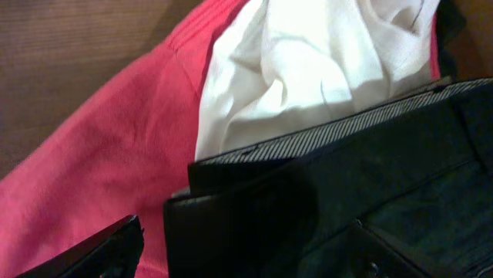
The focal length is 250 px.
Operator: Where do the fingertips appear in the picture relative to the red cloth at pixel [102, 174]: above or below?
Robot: In the picture, the fingertips are below the red cloth at pixel [102, 174].
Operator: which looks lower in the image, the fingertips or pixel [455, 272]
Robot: In the image, pixel [455, 272] appears lower than the fingertips.
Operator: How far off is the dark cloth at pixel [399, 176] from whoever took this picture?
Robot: Around 14.3 centimeters.
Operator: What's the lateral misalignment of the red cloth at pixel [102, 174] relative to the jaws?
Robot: Looks like 7.2 centimeters left.
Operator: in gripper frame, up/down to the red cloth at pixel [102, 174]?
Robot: It's 0.2 centimeters up.
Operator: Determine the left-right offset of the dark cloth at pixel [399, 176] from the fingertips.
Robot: About 8.9 centimeters right.
